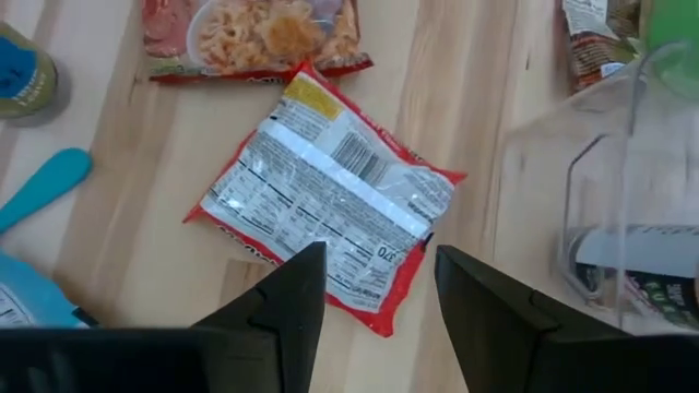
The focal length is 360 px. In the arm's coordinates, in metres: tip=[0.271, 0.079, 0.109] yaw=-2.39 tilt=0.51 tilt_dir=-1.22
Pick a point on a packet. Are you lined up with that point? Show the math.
Packet: pixel (244, 39)
Going straight down, the gripper lands at: (337, 248)
Offset right in the picture: about -0.052 m
Offset up in the picture: about 0.116 m
Picture right, in the arm's axes = (cos(yaw), sin(yaw)) = (cos(-2.39), sin(-2.39)) = (-0.731, -0.683)
Picture up, in the arm's axes = (-sin(yaw), cos(yaw)) = (0.683, -0.731)
Move = offset right * picture right + offset up * picture up = -0.052 * (-0.731, -0.683) + 0.116 * (0.683, -0.731) = (0.117, -0.049) m
Goal = tip + move = (0.271, 0.079) + (0.117, -0.049) = (0.388, 0.030) m
Distance to move = sqrt(0.117^2 + (-0.049)^2) = 0.127 m
Lined up (within 0.02 m)? 0.127 >= 0.02, so no
